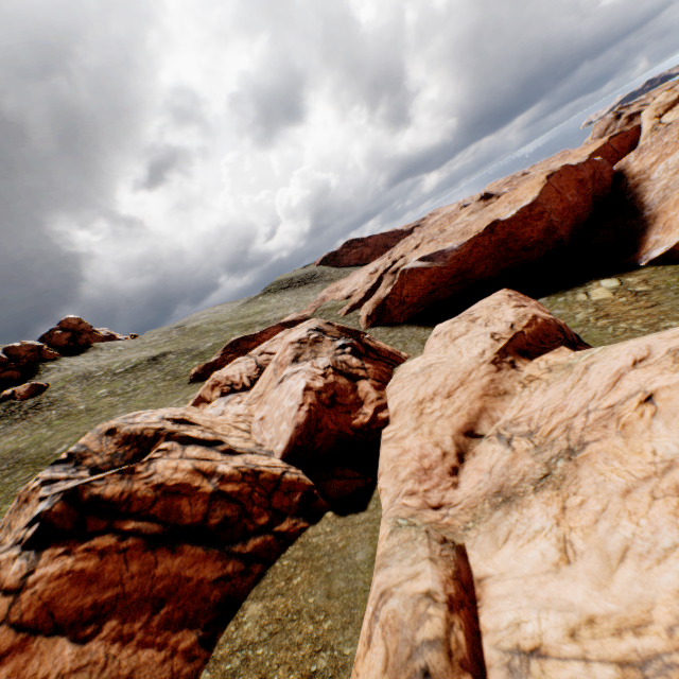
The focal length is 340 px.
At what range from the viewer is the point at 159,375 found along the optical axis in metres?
45.4

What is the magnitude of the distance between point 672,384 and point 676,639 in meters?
6.57

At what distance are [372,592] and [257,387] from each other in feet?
64.5

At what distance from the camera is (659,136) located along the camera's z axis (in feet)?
145

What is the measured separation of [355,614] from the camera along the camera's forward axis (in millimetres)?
11461

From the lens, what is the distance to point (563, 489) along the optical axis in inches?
436

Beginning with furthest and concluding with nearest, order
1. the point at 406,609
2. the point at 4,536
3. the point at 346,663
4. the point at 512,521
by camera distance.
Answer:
the point at 4,536 > the point at 512,521 > the point at 346,663 > the point at 406,609

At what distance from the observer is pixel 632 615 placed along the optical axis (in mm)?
7680

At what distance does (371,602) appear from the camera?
1052 cm

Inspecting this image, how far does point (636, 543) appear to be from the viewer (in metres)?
8.65

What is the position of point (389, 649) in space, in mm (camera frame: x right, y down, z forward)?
(1320, 8127, 8891)

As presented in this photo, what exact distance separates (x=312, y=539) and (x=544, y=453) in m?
10.2

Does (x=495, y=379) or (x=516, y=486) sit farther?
(x=495, y=379)

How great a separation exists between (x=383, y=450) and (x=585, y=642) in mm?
10639

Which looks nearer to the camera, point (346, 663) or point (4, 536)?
point (346, 663)

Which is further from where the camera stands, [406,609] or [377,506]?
[377,506]

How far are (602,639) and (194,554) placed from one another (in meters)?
13.3

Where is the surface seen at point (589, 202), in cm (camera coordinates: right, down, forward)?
(3229, -1776, 4388)

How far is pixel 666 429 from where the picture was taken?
9.73 meters

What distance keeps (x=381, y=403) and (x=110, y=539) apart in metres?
14.2

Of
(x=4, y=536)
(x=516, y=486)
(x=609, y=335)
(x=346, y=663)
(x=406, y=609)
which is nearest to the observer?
(x=406, y=609)

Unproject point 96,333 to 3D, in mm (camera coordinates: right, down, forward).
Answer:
(-47021, -1127, 65562)

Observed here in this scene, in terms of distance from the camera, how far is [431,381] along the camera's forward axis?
65.8 feet
